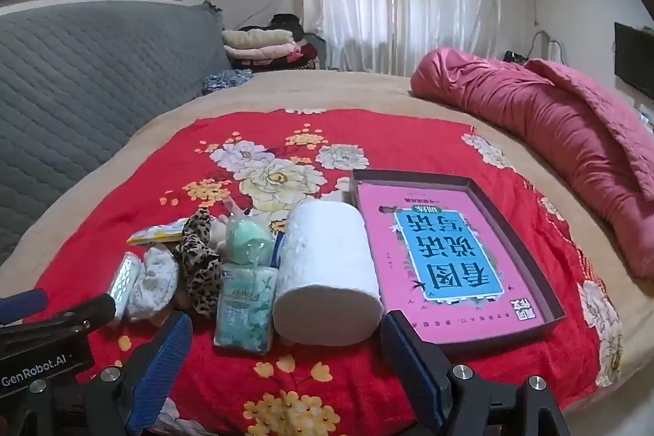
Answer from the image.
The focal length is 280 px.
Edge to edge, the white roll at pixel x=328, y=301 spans 8.2 centimeters.
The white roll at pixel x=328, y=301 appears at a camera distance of 21.4 centimeters.
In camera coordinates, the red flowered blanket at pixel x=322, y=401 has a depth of 21.6 centimeters.
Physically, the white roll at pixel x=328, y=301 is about 14.4 centimeters in length.
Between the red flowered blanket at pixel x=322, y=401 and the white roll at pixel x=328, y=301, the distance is 9.3 centimeters.
